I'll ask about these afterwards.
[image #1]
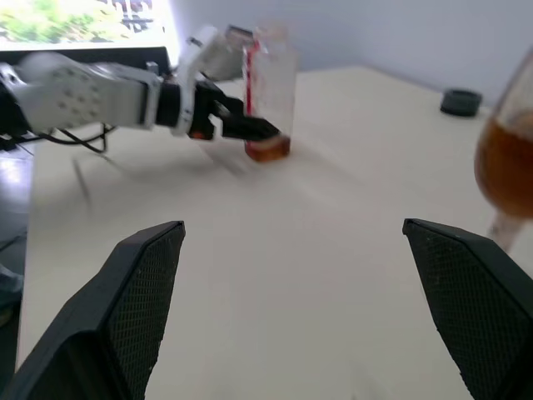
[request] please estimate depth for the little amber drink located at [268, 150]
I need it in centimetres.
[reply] 42.8
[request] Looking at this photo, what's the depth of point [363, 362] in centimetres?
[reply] 20.9
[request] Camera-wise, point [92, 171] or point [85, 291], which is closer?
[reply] point [85, 291]
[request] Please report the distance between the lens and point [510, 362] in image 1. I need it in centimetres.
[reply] 6.1
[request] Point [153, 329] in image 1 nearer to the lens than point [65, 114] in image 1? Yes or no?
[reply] Yes
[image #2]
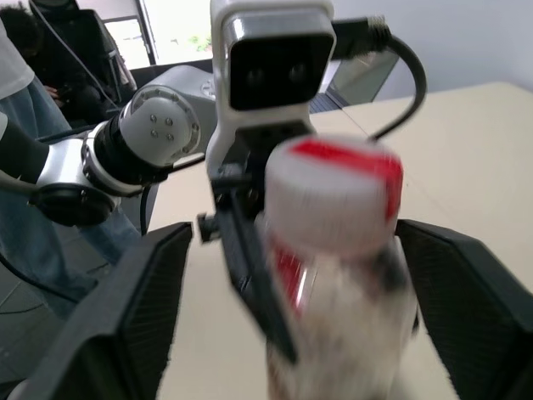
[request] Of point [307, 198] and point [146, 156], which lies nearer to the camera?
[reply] point [307, 198]
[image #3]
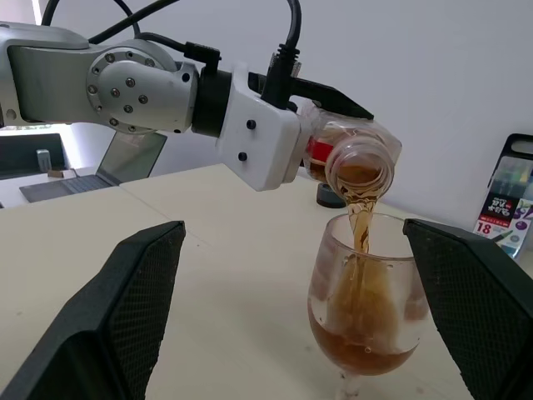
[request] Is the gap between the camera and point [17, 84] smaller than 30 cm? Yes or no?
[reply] Yes
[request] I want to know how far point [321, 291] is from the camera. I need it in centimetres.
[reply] 21.7
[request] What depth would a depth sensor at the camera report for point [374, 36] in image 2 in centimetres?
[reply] 14.9
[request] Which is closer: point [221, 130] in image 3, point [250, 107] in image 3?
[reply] point [250, 107] in image 3
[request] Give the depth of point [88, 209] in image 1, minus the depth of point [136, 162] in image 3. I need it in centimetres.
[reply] -66.9
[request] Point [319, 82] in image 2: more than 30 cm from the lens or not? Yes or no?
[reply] No
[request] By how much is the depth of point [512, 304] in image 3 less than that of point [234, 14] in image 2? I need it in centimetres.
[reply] 6.4
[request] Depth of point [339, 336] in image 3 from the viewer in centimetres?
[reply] 21.1
